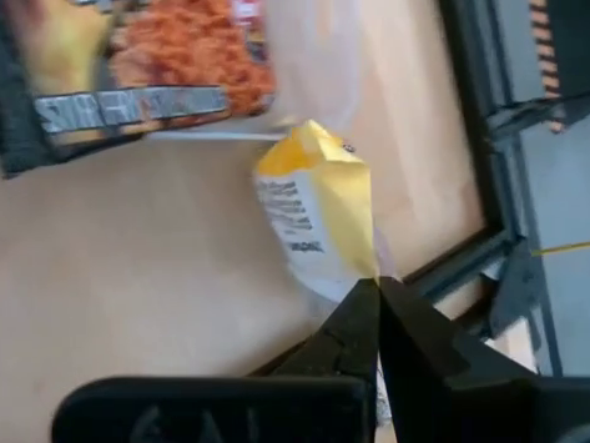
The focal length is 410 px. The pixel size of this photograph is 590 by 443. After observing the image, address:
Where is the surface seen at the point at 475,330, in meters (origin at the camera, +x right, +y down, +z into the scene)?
(0.132, 0.079, 0.283)

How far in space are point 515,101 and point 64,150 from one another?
28.3 cm

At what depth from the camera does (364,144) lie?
9.92 inches

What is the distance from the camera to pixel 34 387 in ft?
0.625

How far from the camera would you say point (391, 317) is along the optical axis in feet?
0.270

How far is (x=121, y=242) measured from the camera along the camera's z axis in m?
0.200

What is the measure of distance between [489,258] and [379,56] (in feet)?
0.533

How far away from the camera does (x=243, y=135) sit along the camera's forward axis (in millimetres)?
214

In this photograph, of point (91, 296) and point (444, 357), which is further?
point (91, 296)

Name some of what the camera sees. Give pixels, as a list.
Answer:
- yellow Maruchan packet (317, 210)

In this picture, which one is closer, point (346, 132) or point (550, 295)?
point (346, 132)

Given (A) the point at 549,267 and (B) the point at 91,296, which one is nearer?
(B) the point at 91,296

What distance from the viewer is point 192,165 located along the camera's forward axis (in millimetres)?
210

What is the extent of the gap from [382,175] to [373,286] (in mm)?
173

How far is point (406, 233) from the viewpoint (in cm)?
27.2

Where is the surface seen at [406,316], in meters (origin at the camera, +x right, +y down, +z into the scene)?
(0.022, 0.019, 0.078)

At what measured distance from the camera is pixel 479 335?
0.286m

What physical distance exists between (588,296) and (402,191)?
2.087m
